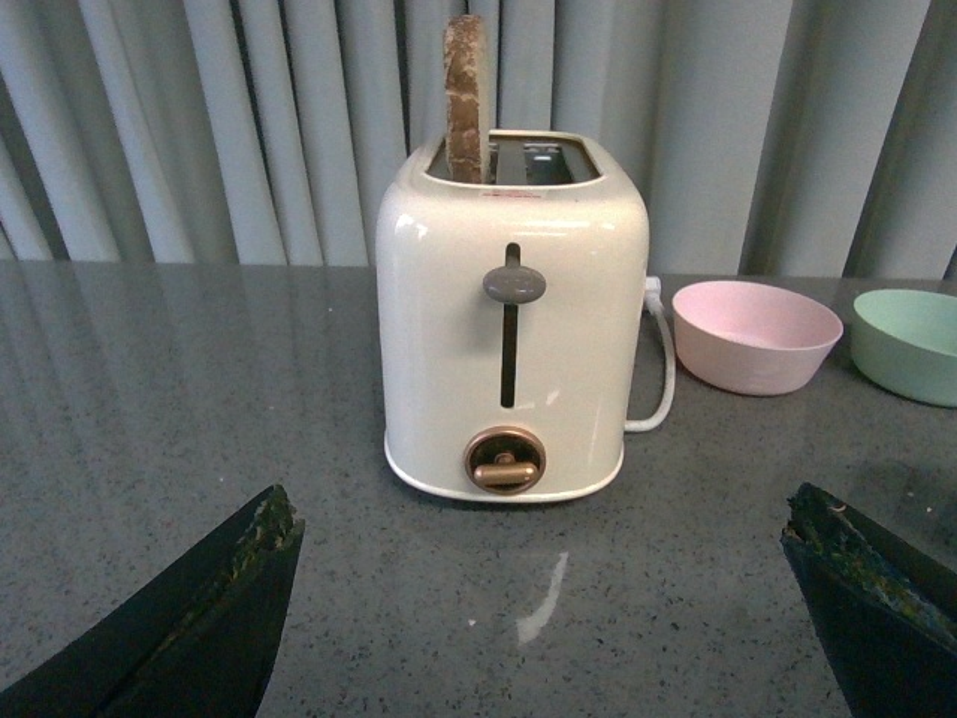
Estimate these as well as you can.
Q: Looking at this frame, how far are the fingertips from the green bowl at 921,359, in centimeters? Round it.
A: 41 cm
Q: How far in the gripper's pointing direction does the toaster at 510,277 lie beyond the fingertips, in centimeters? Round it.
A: 14 cm
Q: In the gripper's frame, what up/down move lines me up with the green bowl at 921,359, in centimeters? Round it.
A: 12 cm down
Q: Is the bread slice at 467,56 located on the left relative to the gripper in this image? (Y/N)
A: Y
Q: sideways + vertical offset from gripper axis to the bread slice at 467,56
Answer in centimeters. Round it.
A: 1 cm to the left / 6 cm up
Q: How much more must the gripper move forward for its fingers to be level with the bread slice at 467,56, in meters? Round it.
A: 0.24 m
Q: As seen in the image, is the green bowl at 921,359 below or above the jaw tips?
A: above
